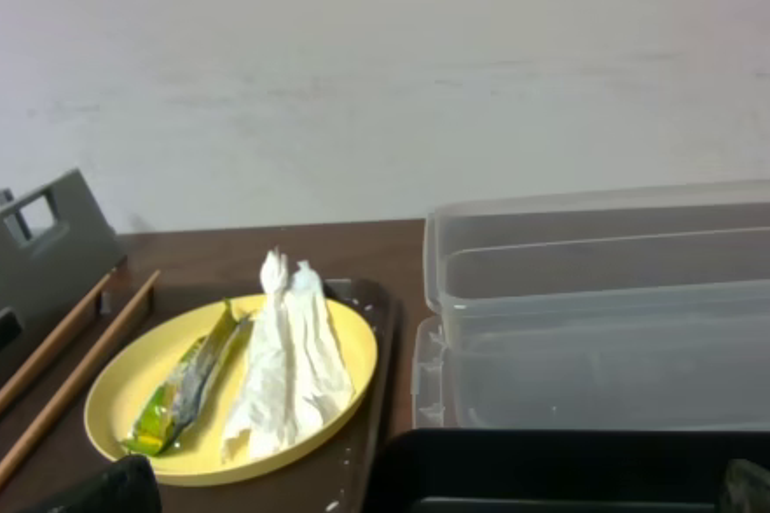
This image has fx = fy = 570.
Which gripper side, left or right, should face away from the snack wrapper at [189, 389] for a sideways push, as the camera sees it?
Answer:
Right
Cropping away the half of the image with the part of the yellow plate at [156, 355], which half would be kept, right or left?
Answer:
Right
